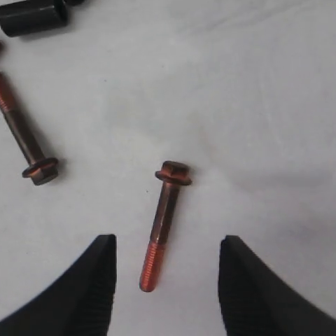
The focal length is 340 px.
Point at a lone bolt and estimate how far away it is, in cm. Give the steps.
Position in the image: (164, 224)
Endpoints: (158, 278), (175, 162)
Span in pixels = √((175 - 158)² + (278 - 162)²) = 117 px
Physical span ≈ 6.6 cm
Distance = focal length × physical span / span in pixels = 340 × 6.6 / 117 = 19.2 cm
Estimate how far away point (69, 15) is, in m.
0.182
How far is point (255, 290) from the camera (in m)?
0.083
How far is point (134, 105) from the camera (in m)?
0.184
